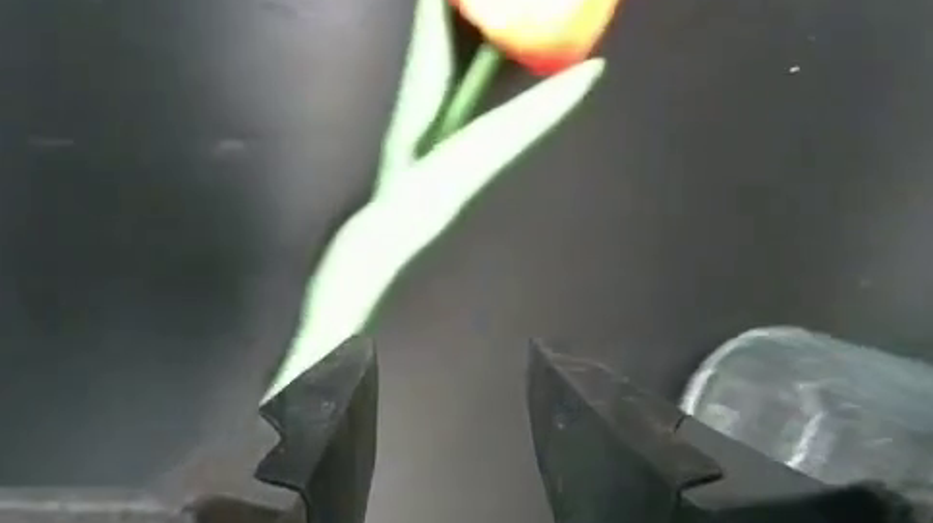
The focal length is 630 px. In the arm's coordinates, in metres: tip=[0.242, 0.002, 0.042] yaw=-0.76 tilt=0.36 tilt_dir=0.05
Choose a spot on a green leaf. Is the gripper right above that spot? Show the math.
Green leaf: pixel (412, 211)
Going straight down, the gripper lands at: (393, 315)
Offset right in the image ≈ 0.002 m
Offset up in the image ≈ 0.027 m
Image right, in the arm's axes = (cos(yaw), sin(yaw)) = (cos(-0.76), sin(-0.76)) = (0.725, -0.689)
Image up, in the arm's axes = (-sin(yaw), cos(yaw)) = (0.689, 0.725)
Move = offset right × image right + offset up × image up = 0.002 × (0.725, -0.689) + 0.027 × (0.689, 0.725) = (0.020, 0.018) m
Target = tip + move = (0.242, 0.002) + (0.020, 0.018) = (0.262, 0.020) m
Distance to move = √(0.020² + 0.018²) = 0.027 m
Lined up (within 0.02 m)? 0.027 ≥ 0.02, so no
